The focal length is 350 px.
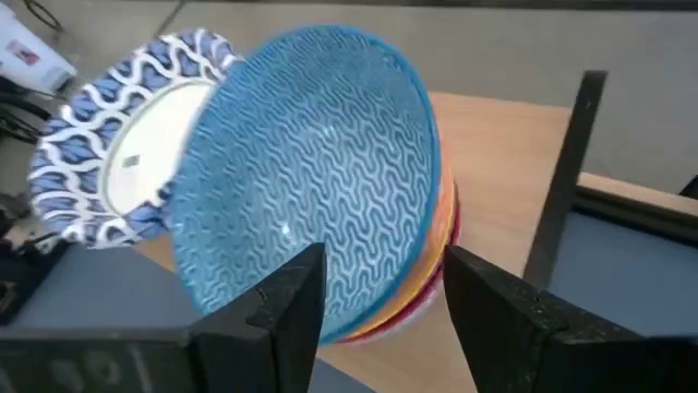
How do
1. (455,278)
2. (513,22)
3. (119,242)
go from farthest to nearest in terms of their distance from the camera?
(513,22) > (119,242) > (455,278)

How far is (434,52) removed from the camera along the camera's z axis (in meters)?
1.424

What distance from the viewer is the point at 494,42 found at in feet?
4.437

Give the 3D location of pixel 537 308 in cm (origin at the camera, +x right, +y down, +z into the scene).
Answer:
(3.5, 2.0, 6.5)

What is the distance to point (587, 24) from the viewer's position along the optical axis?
124.7 centimetres

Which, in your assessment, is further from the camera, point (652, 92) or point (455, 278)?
point (652, 92)

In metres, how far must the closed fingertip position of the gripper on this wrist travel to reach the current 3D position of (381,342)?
0.109

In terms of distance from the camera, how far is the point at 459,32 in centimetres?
143.4

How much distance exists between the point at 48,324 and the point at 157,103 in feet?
1.293

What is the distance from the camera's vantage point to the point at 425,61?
1.417 metres

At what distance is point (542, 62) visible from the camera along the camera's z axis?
123.8 centimetres

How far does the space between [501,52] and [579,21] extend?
0.938 ft

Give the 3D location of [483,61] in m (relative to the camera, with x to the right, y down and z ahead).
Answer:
(0.501, -0.520, 1.326)

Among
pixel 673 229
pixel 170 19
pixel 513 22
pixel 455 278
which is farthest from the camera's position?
pixel 170 19

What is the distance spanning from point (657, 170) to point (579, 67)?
439mm

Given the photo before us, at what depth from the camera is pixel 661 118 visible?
1011mm

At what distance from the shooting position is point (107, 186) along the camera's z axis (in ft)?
0.985

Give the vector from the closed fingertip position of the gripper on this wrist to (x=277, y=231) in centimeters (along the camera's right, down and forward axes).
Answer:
(-4.7, -0.2, 6.6)

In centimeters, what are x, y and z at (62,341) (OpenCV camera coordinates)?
(-2.8, 1.4, 3.4)

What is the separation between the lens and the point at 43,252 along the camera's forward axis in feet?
1.759

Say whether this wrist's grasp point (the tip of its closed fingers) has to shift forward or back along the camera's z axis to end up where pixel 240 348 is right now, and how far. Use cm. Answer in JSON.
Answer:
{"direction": "back", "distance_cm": 6.3}

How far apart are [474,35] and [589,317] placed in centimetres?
156.4

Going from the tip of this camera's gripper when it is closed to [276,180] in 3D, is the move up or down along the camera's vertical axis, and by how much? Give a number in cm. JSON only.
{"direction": "up", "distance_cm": 2.8}

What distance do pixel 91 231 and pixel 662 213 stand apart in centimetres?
44.7

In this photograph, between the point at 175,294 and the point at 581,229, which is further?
the point at 175,294

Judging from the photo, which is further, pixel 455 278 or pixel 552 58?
pixel 552 58

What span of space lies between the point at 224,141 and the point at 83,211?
0.168 m
